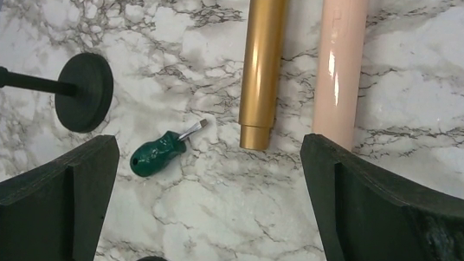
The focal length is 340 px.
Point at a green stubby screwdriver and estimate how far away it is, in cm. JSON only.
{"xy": [152, 157], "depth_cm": 34.7}
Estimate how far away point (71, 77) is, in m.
0.460
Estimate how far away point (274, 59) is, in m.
0.295
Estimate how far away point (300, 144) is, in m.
0.295
